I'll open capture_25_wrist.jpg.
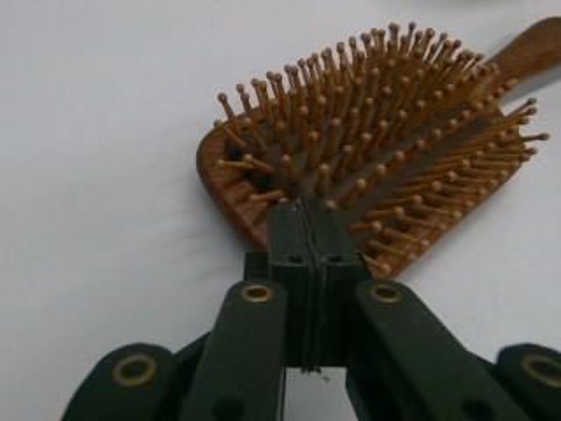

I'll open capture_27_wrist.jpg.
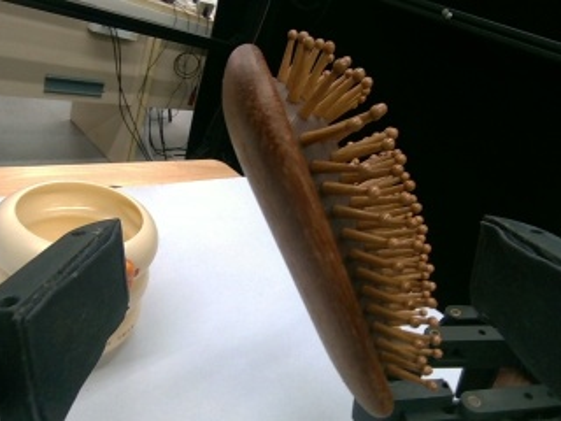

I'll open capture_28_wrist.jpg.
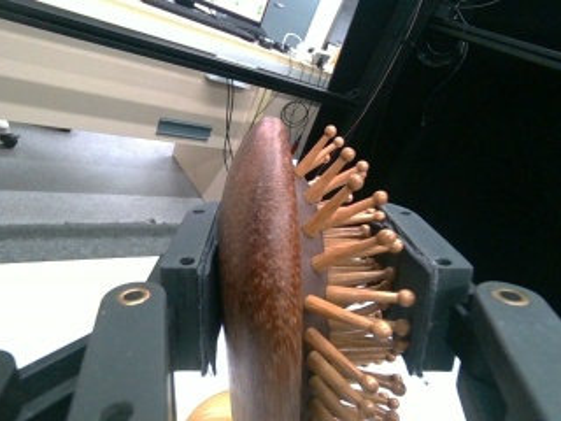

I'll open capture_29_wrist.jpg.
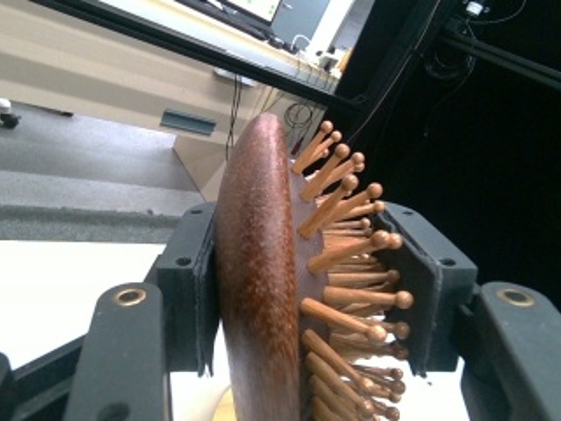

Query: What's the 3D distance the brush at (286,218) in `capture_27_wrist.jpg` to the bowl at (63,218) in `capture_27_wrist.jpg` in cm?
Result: Straight line: 23.0 cm.
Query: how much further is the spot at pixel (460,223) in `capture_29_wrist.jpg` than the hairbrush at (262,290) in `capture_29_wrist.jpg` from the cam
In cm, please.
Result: The spot at pixel (460,223) in `capture_29_wrist.jpg` sits 120.0 cm further back.
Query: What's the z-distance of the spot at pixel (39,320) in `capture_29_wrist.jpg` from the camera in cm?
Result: 25.6 cm from the camera.
